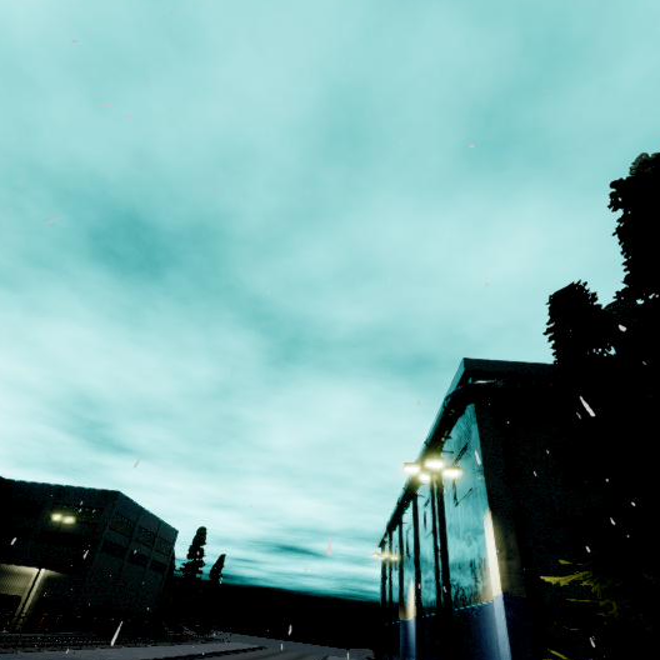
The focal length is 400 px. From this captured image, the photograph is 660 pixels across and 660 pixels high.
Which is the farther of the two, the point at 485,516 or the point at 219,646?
the point at 219,646

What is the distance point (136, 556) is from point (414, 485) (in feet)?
155

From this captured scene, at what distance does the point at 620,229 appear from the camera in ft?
38.2

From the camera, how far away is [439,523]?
85.6 feet

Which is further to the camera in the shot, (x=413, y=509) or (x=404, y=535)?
(x=404, y=535)

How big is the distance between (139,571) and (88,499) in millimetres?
15930

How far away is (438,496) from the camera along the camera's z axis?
27.2 meters

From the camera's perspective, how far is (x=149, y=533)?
5882 cm

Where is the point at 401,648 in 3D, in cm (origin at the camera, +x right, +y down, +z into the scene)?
(693, 3121, 3719)

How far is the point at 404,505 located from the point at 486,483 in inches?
803

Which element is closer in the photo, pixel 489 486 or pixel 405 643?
pixel 489 486

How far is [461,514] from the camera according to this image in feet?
74.9

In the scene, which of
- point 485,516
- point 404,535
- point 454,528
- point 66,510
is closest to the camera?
point 485,516

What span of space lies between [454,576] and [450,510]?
145 inches

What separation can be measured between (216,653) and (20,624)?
20320mm

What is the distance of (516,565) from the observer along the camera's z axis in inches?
629

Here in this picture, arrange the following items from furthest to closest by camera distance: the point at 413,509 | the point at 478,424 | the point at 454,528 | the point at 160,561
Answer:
1. the point at 160,561
2. the point at 413,509
3. the point at 454,528
4. the point at 478,424

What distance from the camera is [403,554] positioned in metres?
42.3

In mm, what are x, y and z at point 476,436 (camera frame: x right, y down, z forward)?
(7225, 5558, 19788)

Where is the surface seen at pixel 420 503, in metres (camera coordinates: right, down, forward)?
(8.02, 15.88, 35.06)

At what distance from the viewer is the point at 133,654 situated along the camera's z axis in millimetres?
30080

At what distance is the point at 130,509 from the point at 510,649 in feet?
177

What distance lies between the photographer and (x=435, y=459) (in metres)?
17.3
